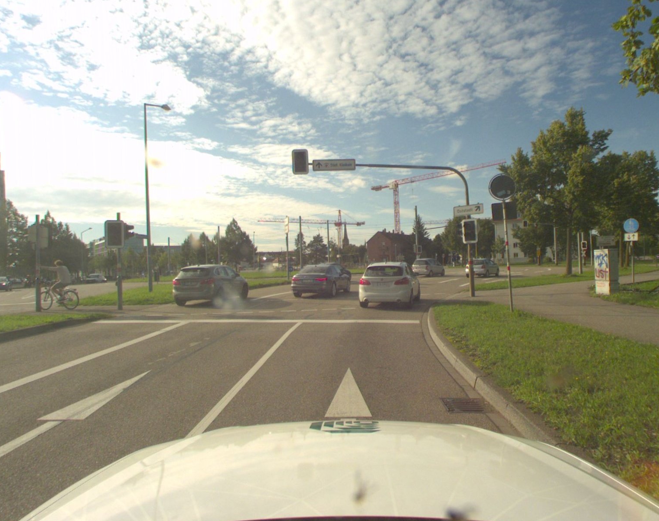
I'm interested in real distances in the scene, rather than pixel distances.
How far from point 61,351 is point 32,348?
76cm

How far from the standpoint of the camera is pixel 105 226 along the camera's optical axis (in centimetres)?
1508

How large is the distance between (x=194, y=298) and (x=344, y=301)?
563 cm

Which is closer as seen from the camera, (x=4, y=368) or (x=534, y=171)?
(x=4, y=368)

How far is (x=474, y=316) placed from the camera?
974cm

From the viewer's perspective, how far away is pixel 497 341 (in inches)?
265

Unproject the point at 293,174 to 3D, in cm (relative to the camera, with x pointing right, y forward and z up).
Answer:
(-142, 1706, 345)

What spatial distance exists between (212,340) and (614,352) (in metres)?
6.99

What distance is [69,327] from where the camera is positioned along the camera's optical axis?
1094cm

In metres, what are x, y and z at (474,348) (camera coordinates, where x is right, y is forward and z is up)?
(2.25, 6.47, -1.34)

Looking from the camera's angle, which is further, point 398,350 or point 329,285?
point 329,285

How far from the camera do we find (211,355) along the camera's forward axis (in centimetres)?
726

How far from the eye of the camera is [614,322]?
27.4 ft

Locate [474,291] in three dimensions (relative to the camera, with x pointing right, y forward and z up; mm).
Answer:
(6670, 19154, -1412)

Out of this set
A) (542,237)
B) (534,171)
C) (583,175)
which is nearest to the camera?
(583,175)

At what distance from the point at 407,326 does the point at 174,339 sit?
519cm

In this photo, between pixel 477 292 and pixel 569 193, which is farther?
pixel 569 193

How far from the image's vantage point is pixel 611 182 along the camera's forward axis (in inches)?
892

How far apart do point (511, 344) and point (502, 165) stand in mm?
22639

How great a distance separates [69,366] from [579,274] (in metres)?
27.2

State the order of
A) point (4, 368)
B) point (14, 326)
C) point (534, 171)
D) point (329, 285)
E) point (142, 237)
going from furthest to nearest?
point (534, 171)
point (142, 237)
point (329, 285)
point (14, 326)
point (4, 368)

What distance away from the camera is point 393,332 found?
918 centimetres

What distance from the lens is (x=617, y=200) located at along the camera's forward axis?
70.2 feet
